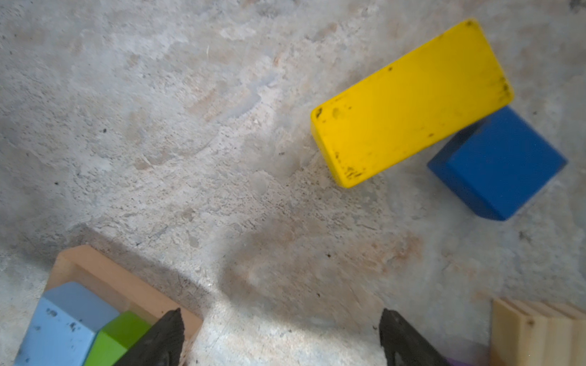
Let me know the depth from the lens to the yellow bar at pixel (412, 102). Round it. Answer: 8 centimetres
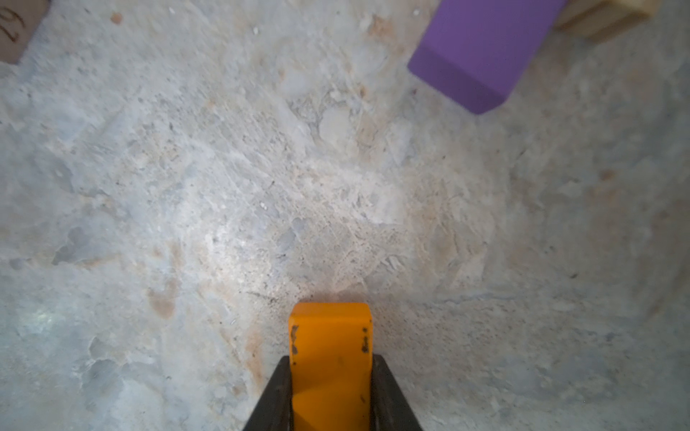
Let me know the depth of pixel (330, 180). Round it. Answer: 9 centimetres
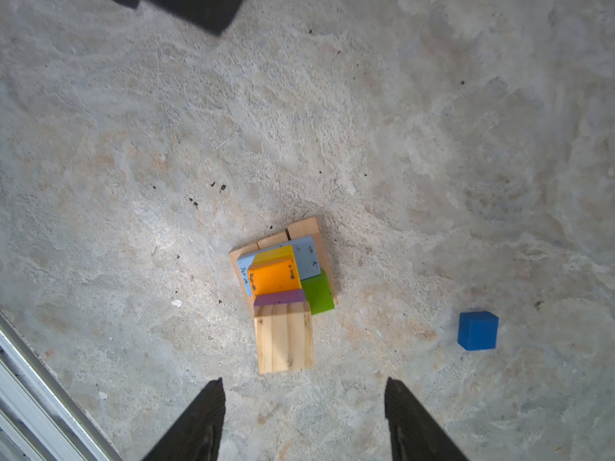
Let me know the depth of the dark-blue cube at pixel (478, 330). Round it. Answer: 24 centimetres
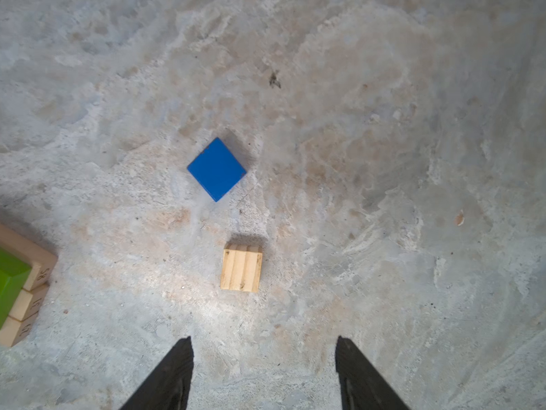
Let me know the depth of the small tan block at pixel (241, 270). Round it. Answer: 17 centimetres
